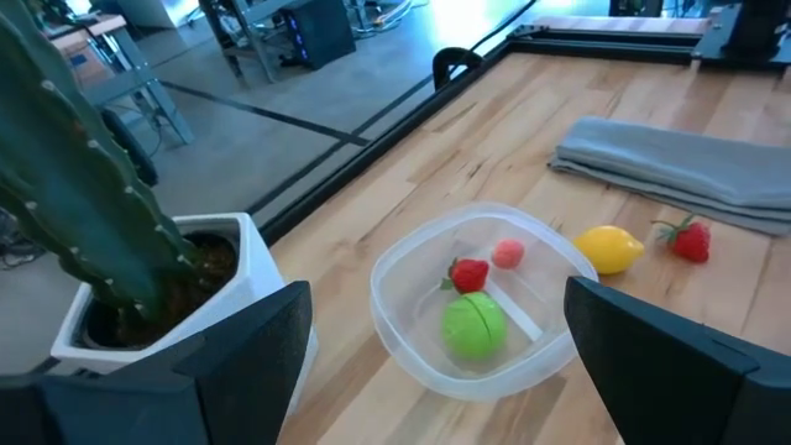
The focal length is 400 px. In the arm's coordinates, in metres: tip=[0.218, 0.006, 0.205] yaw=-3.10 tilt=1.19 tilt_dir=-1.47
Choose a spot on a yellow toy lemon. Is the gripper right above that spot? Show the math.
Yellow toy lemon: pixel (608, 245)
Where the gripper would land: below the picture
Error right in the picture ≈ 0.147 m
Error up in the picture ≈ 0.179 m
Picture right, in the arm's axes = (cos(yaw), sin(yaw)) = (cos(-3.10), sin(-3.10)) = (-0.999, -0.042)
Picture up, in the arm's axes = (-sin(yaw), cos(yaw)) = (0.042, -0.999)
Move = error right × picture right + error up × picture up = 0.147 × (-0.999, -0.042) + 0.179 × (0.042, -0.999) = (-0.139, -0.185) m
Target = tip + move = (0.218, 0.006) + (-0.139, -0.185) = (0.079, -0.179) m
Length of the move = √((-0.139)² + (-0.185)²) = 0.231 m
Lined up (within 0.02 m)? 0.231 ≥ 0.02, so no
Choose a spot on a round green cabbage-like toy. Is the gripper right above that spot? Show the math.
Round green cabbage-like toy: pixel (473, 319)
Where the gripper would land: below the picture
Error right in the picture ≈ 0.021 m
Error up in the picture ≈ 0.113 m
Picture right, in the arm's axes = (cos(yaw), sin(yaw)) = (cos(-3.10), sin(-3.10)) = (-0.999, -0.042)
Picture up, in the arm's axes = (-sin(yaw), cos(yaw)) = (0.042, -0.999)
Move = error right × picture right + error up × picture up = 0.021 × (-0.999, -0.042) + 0.113 × (0.042, -0.999) = (-0.016, -0.114) m
Target = tip + move = (0.218, 0.006) + (-0.016, -0.114) = (0.202, -0.108) m
Length of the move = √((-0.016)² + (-0.114)²) = 0.115 m
Lined up (within 0.02 m)? 0.115 ≥ 0.02, so no
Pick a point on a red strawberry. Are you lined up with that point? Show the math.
Red strawberry: pixel (467, 271)
Where the gripper would land: below the picture
Error right in the picture ≈ 0.022 m
Error up in the picture ≈ 0.175 m
Picture right, in the arm's axes = (cos(yaw), sin(yaw)) = (cos(-3.10), sin(-3.10)) = (-0.999, -0.042)
Picture up, in the arm's axes = (-sin(yaw), cos(yaw)) = (0.042, -0.999)
Move = error right × picture right + error up × picture up = 0.022 × (-0.999, -0.042) + 0.175 × (0.042, -0.999) = (-0.015, -0.176) m
Target = tip + move = (0.218, 0.006) + (-0.015, -0.176) = (0.203, -0.170) m
Length of the move = √((-0.015)² + (-0.176)²) = 0.177 m
Lined up (within 0.02 m)? 0.177 ≥ 0.02, so no
